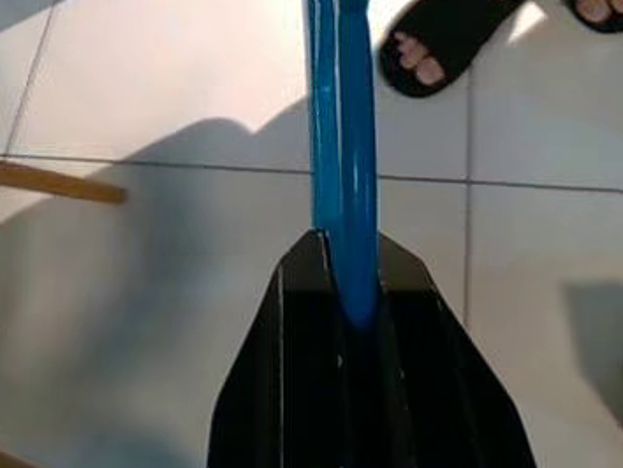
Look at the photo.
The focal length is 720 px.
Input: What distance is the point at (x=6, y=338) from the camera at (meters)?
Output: I'd say 0.802 meters.
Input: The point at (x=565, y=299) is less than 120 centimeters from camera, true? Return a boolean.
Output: true
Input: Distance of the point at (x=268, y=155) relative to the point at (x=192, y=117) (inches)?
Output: Best guess: 4.4 inches.
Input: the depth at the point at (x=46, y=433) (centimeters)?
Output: About 76.0 centimeters.
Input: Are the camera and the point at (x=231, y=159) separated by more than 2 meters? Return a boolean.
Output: false
